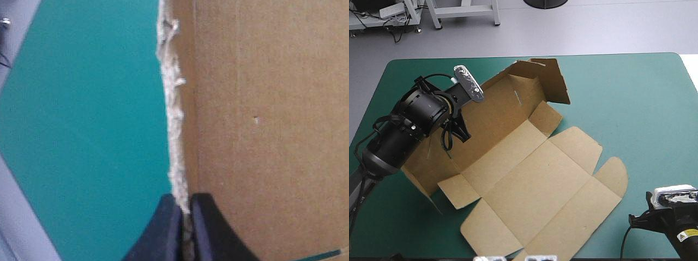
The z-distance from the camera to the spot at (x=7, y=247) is 210.7 cm.
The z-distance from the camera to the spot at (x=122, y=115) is 47.9 cm.
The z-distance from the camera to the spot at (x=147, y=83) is 45.4 cm.
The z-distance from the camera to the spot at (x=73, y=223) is 53.8 cm.
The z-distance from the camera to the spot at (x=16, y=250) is 207.6 cm.
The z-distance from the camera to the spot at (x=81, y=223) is 52.8 cm.
